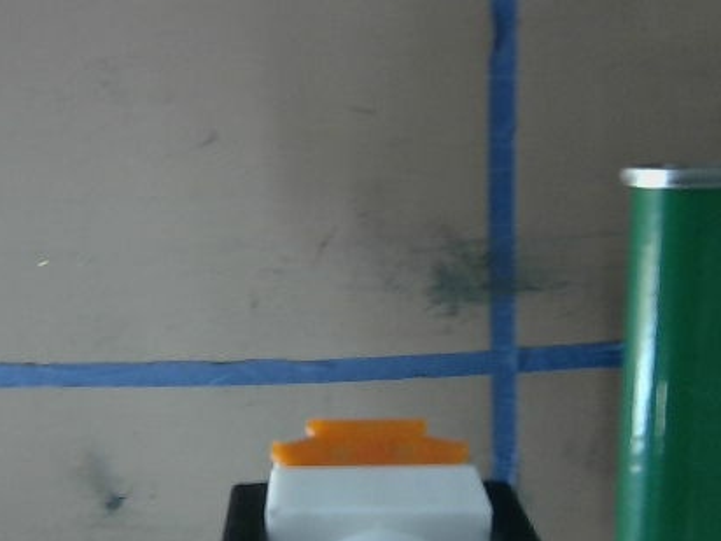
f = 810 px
Operator: Quick one: depth of point (x=296, y=70) in cm? Answer in JSON.
Robot: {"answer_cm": 30.6}
Operator: Quick one: depth of the button at (x=375, y=517) in cm? Answer in JSON.
Robot: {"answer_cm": 13.5}
Operator: Quick one: depth of point (x=637, y=473) in cm? Answer in JSON.
Robot: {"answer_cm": 27.0}
Operator: Quick one: depth of point (x=263, y=358) in cm? Answer in JSON.
Robot: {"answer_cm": 33.1}
Operator: Quick one: depth of point (x=359, y=358) in cm? Answer in JSON.
Robot: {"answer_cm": 33.1}
Operator: Quick one: depth of point (x=55, y=46) in cm? Answer in JSON.
Robot: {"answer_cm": 30.3}
